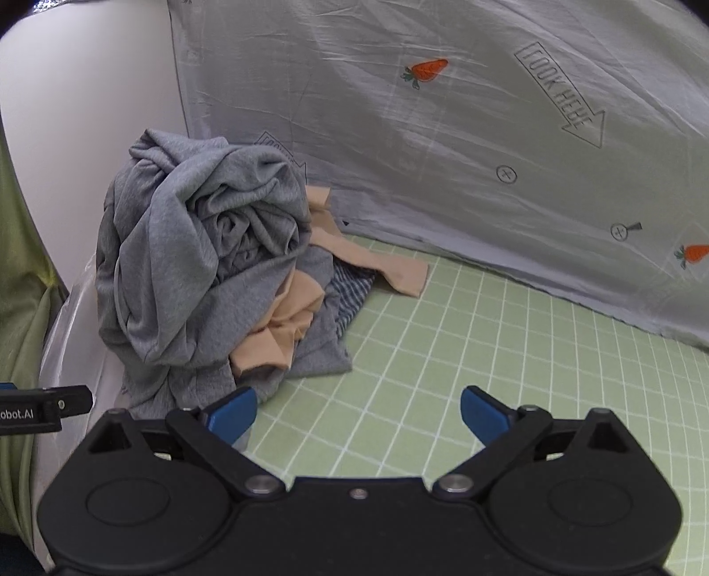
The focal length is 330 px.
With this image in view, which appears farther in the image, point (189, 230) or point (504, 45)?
point (504, 45)

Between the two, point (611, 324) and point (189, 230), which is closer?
point (189, 230)

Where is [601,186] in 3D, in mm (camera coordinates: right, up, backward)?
(318, 160, -330)

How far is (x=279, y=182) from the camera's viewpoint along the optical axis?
0.964 ft

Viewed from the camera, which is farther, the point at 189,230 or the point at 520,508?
the point at 189,230

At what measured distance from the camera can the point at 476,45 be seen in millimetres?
288

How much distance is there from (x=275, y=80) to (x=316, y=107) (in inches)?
3.77

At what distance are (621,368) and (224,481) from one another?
47.7 centimetres

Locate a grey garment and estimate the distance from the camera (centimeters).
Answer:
(194,247), 22.6 centimeters

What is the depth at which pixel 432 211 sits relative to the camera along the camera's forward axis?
1.649 feet

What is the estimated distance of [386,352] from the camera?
381 millimetres

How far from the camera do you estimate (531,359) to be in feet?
1.192

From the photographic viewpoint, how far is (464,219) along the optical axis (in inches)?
18.98

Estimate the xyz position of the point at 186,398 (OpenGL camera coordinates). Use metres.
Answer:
(-0.171, -0.089, -0.283)

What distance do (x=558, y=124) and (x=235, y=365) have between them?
45.5 centimetres

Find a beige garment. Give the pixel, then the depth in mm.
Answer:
(283,319), 331 mm

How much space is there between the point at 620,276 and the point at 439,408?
35.8 cm

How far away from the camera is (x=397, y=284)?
45.2 centimetres

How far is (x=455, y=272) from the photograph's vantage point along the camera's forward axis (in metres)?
0.495
